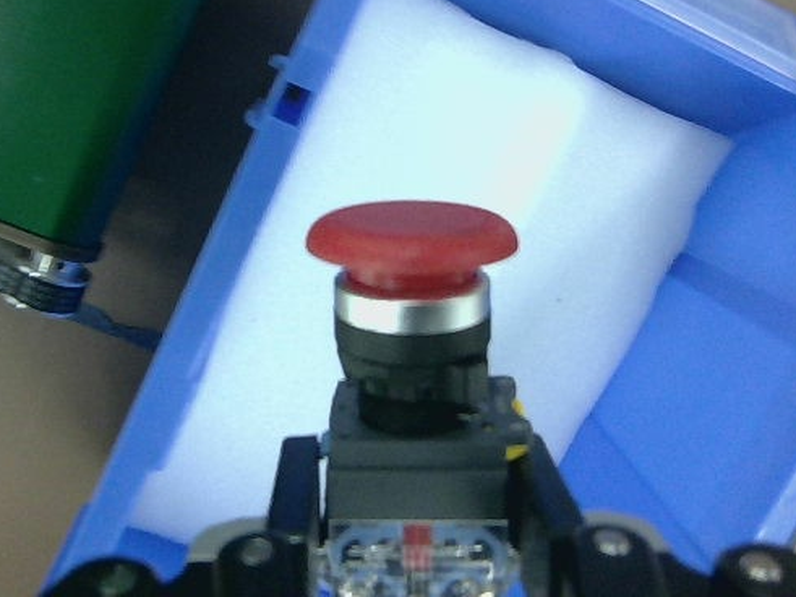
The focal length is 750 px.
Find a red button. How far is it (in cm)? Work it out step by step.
Pixel: (401, 249)
Opposite edges: (310, 249), (514, 249)
Span in pixels = 514 − 310 = 204 px
Actual span ≈ 4.4 cm
Depth = focal length × actual span ÷ span in pixels = 750 × 4.4 ÷ 204 = 16.2 cm
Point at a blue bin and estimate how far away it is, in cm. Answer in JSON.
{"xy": [725, 422], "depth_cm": 26.6}
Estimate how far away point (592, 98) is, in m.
0.31
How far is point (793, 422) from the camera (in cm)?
24.0
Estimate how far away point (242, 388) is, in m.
0.32
